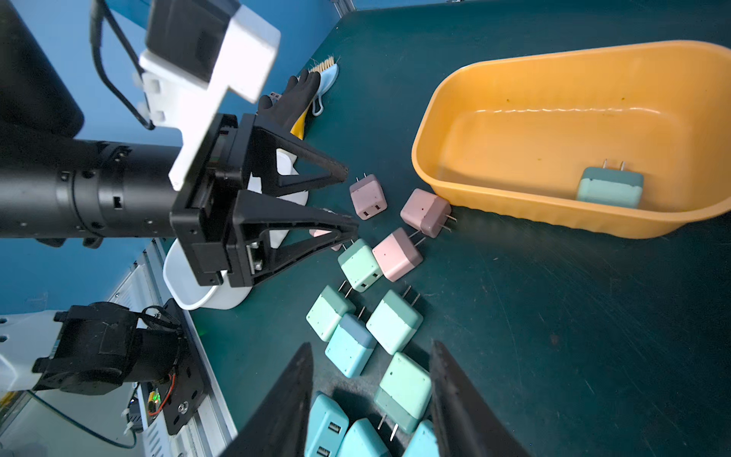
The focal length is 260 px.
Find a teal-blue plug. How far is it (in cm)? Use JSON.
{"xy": [607, 186], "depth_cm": 22.9}
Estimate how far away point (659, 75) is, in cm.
23.4
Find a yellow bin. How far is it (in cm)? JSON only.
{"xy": [526, 119], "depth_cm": 32.0}
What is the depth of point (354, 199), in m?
0.357
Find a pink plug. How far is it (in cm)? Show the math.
Location: (397, 256)
Opposite edges: (388, 235), (413, 268)
Span in the image = √((413 − 388)² + (268 − 235)²) = 41 px
Actual span ≈ 4.6 cm
Depth = focal length × actual span ÷ span in the image = 260 × 4.6 ÷ 41 = 29.2 cm
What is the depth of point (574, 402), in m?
0.200
